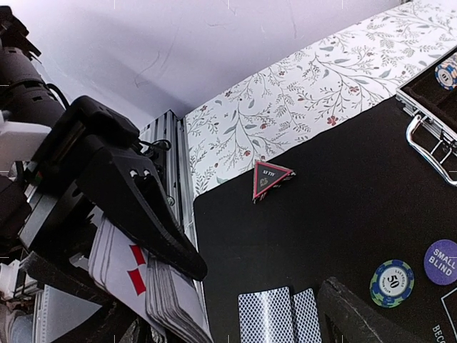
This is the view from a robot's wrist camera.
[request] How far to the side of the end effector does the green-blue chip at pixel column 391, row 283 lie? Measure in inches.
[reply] 5.5 right
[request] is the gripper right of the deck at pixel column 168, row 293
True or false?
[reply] True
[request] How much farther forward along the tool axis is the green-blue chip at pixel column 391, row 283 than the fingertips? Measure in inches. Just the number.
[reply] 1.7
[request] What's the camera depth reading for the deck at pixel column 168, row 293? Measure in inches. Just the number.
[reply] 3.3
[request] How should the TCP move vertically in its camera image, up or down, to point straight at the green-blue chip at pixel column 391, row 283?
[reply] down
